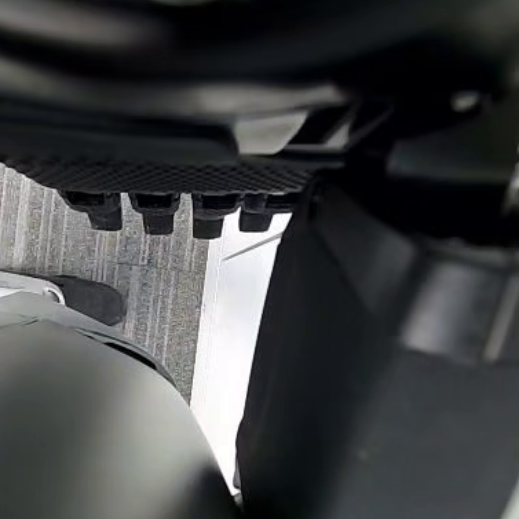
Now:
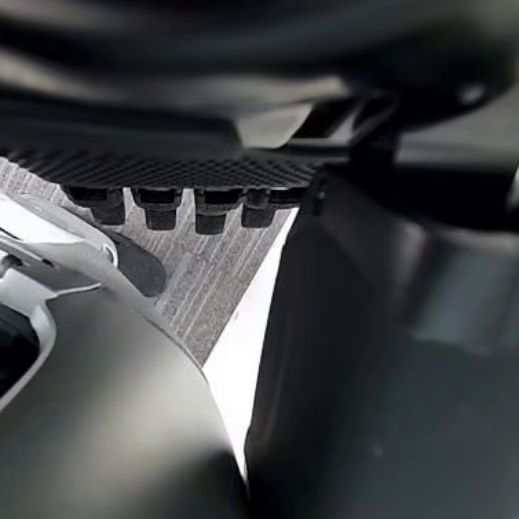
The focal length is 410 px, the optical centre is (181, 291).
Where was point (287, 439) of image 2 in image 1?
on the gripper
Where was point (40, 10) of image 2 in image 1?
moved
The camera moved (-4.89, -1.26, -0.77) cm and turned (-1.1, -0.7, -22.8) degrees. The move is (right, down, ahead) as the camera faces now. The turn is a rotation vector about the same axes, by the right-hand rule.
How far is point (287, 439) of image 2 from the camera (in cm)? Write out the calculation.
Match in image 1: it moves with the camera, so can't triangulate
Depth ≈ 6.2 cm
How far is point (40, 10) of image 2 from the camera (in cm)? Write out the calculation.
Match in image 1: it moved, so can't triangulate
Depth ≈ 4.6 cm
